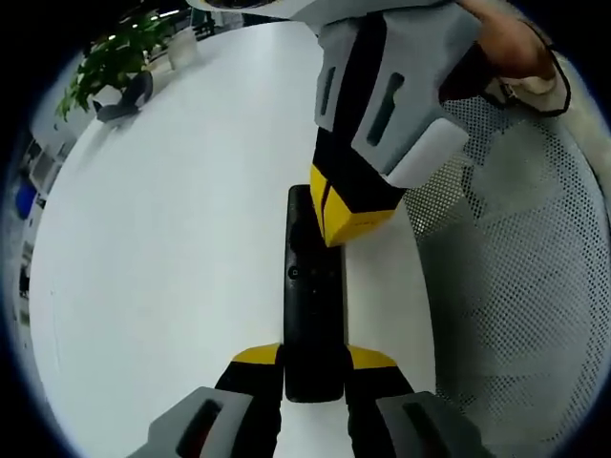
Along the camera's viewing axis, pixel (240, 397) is 2 in out.
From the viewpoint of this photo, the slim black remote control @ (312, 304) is 5 in away.
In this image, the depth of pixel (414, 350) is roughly 5 in.
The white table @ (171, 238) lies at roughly 6 in from the camera.
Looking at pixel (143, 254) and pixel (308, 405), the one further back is pixel (143, 254).
